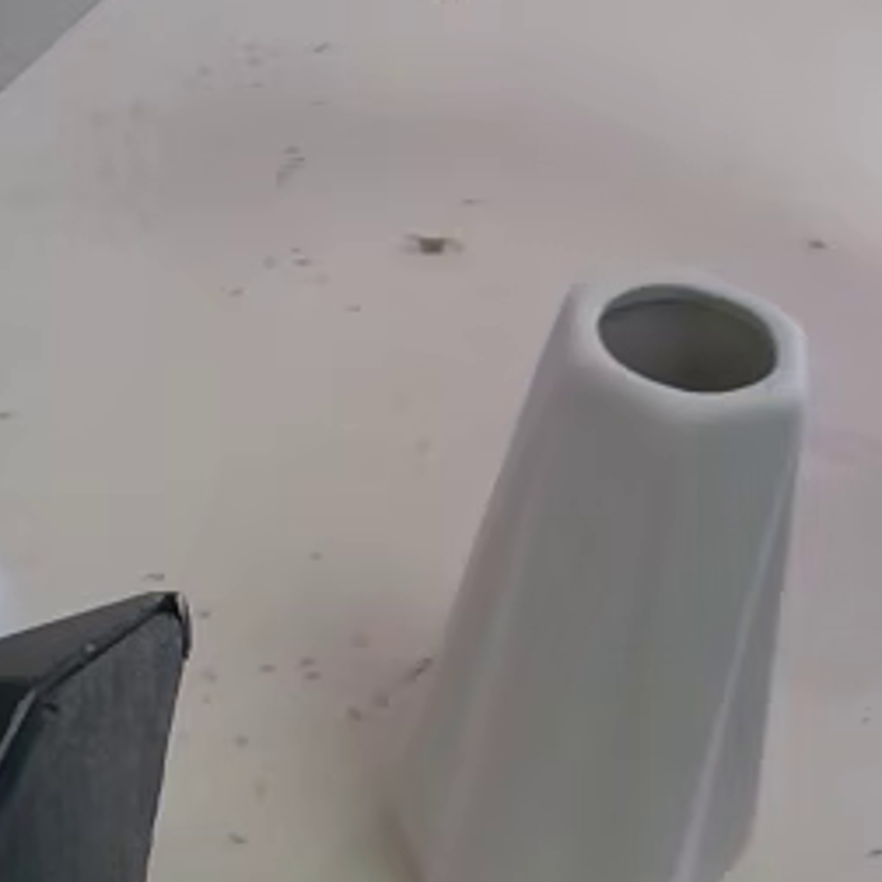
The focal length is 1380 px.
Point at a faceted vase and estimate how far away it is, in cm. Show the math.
Position in the image: (617, 642)
Endpoints: (467, 574), (771, 679)
Apparent size = √((771 - 467)² + (679 - 574)²) = 322 px
Actual size ≈ 5.7 cm
Depth = focal length · actual size / apparent size = 1380 · 5.7 / 322 = 24.4 cm
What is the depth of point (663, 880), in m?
0.258
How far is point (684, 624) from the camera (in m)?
0.227
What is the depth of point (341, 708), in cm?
32.8
